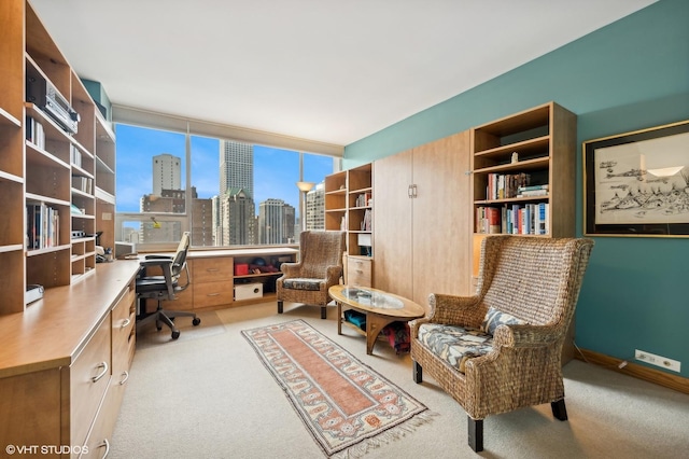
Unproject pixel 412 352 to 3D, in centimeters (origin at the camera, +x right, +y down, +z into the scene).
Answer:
(50, 91, 207)

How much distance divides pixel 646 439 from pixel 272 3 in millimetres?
3577

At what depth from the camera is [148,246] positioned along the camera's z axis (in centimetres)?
409

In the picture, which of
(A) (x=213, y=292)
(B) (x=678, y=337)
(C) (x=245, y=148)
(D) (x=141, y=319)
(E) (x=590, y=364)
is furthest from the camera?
(C) (x=245, y=148)

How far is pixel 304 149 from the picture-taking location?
5.31 meters

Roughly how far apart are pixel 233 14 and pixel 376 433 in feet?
9.94

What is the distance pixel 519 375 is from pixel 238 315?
3.16 metres

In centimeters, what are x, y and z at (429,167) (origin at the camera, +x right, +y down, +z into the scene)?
(98, -72, 326)

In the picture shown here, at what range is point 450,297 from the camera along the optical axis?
210cm

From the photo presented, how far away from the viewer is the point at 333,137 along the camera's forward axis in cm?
523

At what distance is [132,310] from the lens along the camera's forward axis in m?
2.41

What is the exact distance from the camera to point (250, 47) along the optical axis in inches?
101

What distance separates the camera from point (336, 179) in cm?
509

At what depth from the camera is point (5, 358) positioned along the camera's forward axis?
0.83 meters

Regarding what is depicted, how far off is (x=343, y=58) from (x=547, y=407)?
3.25m

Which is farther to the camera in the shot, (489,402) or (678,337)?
(678,337)

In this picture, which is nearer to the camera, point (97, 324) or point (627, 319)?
point (97, 324)

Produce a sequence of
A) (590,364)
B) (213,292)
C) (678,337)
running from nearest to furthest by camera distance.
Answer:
(678,337) < (590,364) < (213,292)

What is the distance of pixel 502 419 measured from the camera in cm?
167

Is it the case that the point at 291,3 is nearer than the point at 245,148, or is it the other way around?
the point at 291,3

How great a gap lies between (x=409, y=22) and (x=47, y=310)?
9.68 ft

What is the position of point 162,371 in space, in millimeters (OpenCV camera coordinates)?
(-1445, 1121, 2229)

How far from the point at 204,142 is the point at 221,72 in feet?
6.04
